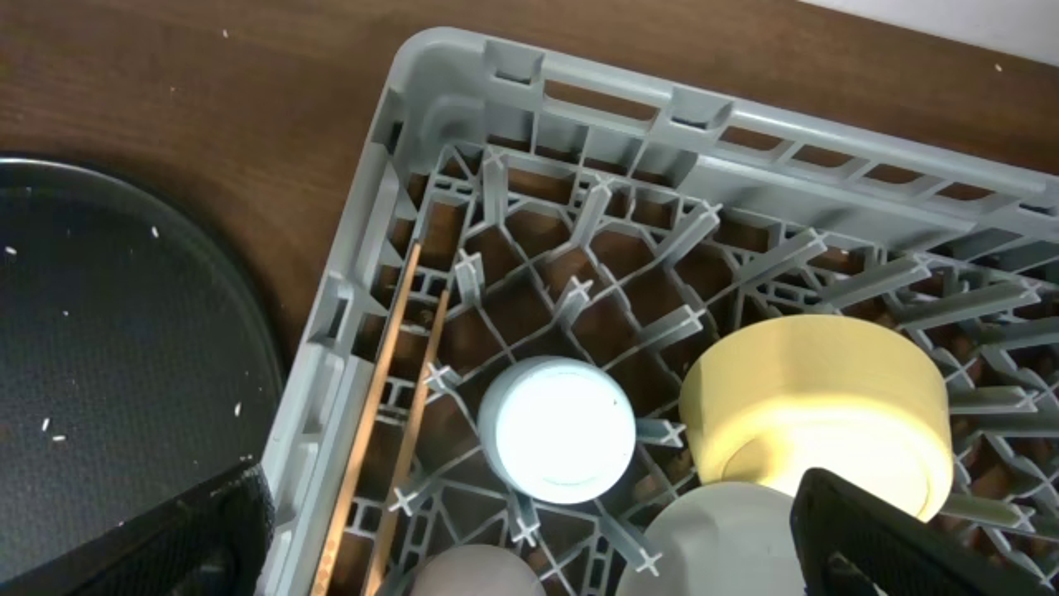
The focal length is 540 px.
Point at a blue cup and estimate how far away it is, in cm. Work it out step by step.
Pixel: (556, 432)
Edges: (556, 356), (556, 504)
Size in the image = 504 − 356 = 148 px
True size ≈ 5.8 cm
Depth = focal length × true size ÷ size in the image = 540 × 5.8 ÷ 148 = 21.2 cm
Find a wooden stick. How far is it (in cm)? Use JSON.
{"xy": [412, 418], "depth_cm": 29.6}
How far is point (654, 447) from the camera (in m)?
0.30
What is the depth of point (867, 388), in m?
0.21
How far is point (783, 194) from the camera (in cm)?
31.5
